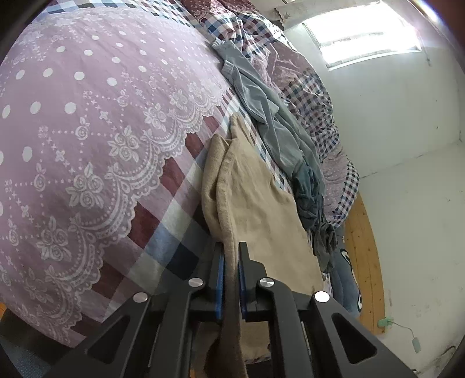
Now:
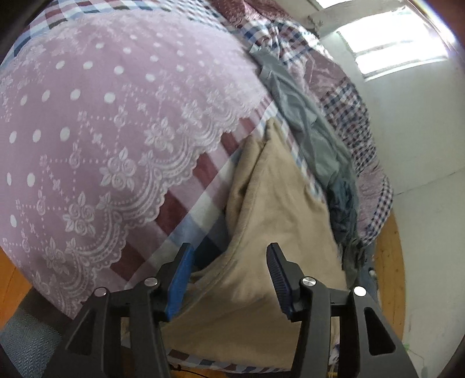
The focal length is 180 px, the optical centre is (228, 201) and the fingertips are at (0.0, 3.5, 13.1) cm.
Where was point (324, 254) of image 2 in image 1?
[294, 243]
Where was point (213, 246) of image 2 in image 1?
[189, 253]
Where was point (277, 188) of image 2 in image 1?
[244, 185]
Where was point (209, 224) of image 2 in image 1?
[182, 231]
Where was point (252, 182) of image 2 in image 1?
[221, 183]
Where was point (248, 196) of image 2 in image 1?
[221, 198]
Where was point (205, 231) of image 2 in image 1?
[178, 238]
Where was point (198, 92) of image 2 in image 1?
[161, 93]
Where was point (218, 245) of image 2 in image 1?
[193, 251]
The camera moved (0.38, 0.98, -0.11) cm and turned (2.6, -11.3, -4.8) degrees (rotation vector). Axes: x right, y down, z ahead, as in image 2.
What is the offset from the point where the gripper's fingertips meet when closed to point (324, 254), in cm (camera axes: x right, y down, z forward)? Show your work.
In image 1: (294, 243)
Lens distortion: too large to triangulate
Depth ≈ 29.4 cm
Right of the camera ≈ 18.0 cm
Down from the camera ≈ 10.0 cm
Offset = (right, down, depth) - fingertips = (18.0, 10.0, 29.4) - (0.0, 3.5, 13.1) = (18.0, 6.5, 16.3) cm
If I closed now, would that point be between the fingertips? no
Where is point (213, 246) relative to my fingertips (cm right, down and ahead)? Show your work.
In image 1: (189, 253)
Lens distortion: too large to triangulate
Depth ≈ 14.5 cm
Right of the camera = (x - centre x) * depth / focal length = (213 - 228) * 14.5 / 180 = -1.2 cm
Down from the camera = (y - centre y) * depth / focal length = (246 - 201) * 14.5 / 180 = 3.6 cm
Offset = (right, down, depth) - fingertips = (-1.2, 3.6, 14.5) - (0.0, 3.5, 13.1) = (-1.2, 0.1, 1.4) cm
If I closed now, would that point be between the fingertips? maybe
